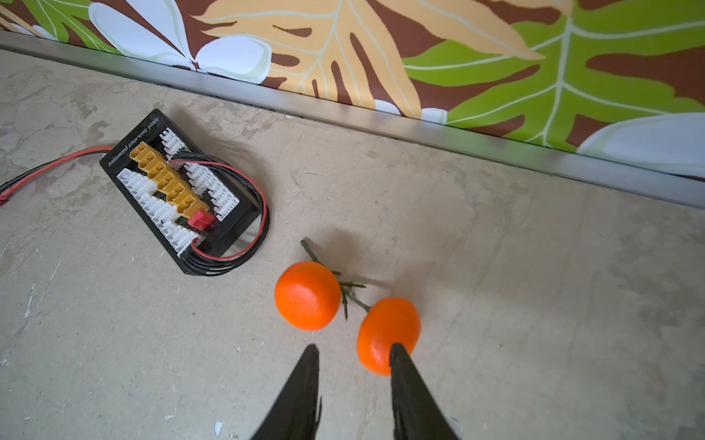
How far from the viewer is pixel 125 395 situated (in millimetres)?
180

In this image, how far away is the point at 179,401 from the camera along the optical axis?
0.175 metres

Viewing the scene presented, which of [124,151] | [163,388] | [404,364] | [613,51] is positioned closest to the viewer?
[404,364]

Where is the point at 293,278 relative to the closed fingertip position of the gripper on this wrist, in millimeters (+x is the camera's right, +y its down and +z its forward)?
(-36, -17, 58)

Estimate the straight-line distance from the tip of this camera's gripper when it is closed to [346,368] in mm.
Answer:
87

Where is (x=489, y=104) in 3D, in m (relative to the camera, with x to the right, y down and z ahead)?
(0.112, -0.087, 0.199)

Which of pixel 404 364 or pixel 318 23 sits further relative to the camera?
pixel 318 23

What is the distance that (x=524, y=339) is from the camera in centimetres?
16.3

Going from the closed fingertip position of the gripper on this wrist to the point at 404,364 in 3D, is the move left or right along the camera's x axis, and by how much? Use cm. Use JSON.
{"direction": "right", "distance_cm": 1.7}

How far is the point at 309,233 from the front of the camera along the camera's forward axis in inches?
7.78

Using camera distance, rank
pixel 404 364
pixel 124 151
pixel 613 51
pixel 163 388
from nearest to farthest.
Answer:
pixel 404 364
pixel 613 51
pixel 163 388
pixel 124 151

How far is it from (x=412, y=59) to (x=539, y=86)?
0.296ft

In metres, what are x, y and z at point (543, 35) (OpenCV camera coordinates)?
(0.113, -0.101, 0.145)

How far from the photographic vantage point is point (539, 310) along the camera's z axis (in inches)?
6.58

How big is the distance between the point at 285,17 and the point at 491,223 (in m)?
0.214

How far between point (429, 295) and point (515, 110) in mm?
153

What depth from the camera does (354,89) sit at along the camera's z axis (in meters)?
0.234

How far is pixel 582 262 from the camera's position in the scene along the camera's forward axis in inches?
6.78

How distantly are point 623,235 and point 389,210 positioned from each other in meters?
0.165

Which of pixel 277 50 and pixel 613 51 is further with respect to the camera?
pixel 277 50

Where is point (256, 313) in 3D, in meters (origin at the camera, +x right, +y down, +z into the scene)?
(-0.071, 0.065, 0.186)

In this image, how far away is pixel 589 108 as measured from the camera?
175 mm

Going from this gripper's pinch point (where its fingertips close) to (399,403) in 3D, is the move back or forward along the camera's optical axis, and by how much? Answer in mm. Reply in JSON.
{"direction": "back", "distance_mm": 20}

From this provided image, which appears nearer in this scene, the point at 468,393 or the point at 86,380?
the point at 468,393

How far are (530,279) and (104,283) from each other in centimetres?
33.2

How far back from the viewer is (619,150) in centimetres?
19.7

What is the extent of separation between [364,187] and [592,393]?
19.3 centimetres
